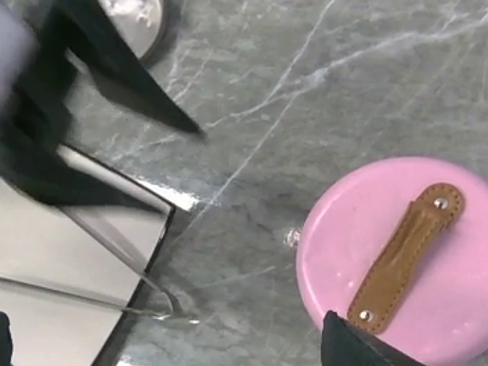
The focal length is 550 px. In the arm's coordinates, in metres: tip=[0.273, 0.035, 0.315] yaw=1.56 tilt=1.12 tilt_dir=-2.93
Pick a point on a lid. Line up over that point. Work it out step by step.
Lid: pixel (465, 289)
Spot straight below the gripper: (341, 352)
Gap right in the image ≈ 0.082 m
Gap up in the image ≈ 0.025 m
Image right, in the arm's axes = (cos(yaw), sin(yaw)) = (cos(1.56), sin(1.56)) = (0.011, 1.000)
Image up, in the arm's axes = (-sin(yaw), cos(yaw)) = (-1.000, 0.011)
Move = gap right × image right + gap up × image up = 0.082 × (0.011, 1.000) + 0.025 × (-1.000, 0.011) = (-0.024, 0.082) m
Target = tip + move = (0.273, 0.035) + (-0.024, 0.082) = (0.249, 0.117) m
Distance to move = √((-0.024)² + 0.082²) = 0.085 m
Already lined up (within 0.02 m)? 0.085 ≥ 0.02, so no
